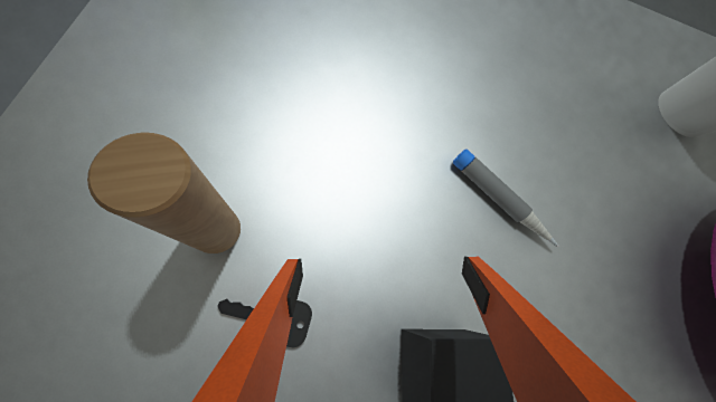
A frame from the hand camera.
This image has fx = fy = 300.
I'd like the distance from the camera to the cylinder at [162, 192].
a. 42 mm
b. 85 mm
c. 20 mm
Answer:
b. 85 mm
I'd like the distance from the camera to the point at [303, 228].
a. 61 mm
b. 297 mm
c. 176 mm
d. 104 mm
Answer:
c. 176 mm
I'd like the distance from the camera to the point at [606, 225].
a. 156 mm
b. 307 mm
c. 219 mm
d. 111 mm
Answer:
c. 219 mm
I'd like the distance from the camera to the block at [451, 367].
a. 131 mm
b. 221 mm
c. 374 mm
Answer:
a. 131 mm
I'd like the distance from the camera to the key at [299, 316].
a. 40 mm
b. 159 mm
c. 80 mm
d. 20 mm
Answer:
b. 159 mm
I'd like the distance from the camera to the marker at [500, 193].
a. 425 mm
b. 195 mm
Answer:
b. 195 mm
